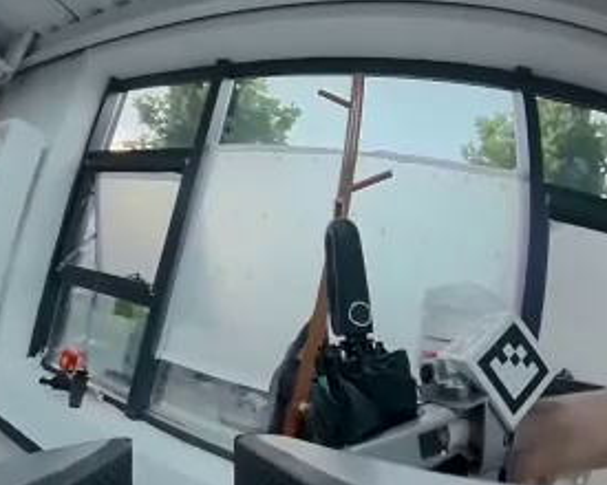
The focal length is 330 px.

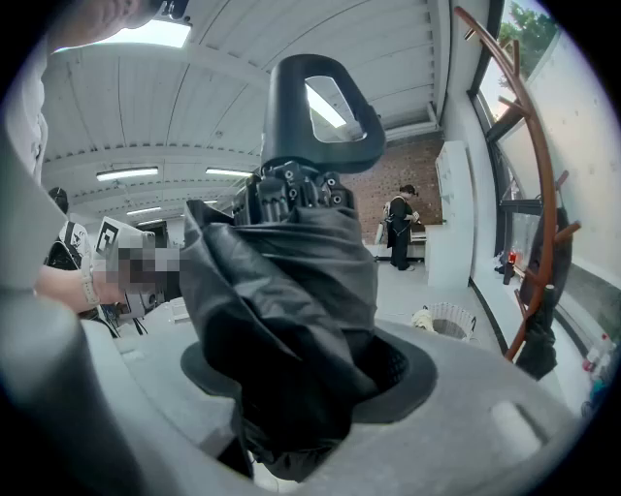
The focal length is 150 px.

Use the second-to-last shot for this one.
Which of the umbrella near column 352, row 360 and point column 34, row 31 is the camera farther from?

point column 34, row 31

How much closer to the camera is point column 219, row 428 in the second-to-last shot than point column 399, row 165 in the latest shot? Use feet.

2.9 ft

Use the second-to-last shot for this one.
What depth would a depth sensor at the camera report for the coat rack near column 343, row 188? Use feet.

approx. 2.4 ft

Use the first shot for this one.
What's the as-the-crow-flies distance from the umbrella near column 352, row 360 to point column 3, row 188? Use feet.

approx. 6.7 ft

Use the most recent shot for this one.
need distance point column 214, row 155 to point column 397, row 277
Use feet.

approx. 13.2 ft

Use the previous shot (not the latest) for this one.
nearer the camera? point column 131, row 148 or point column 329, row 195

point column 329, row 195

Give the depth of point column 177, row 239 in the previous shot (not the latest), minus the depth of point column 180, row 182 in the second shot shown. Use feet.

-4.1 ft

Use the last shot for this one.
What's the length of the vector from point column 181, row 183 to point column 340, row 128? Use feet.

approx. 13.1 ft

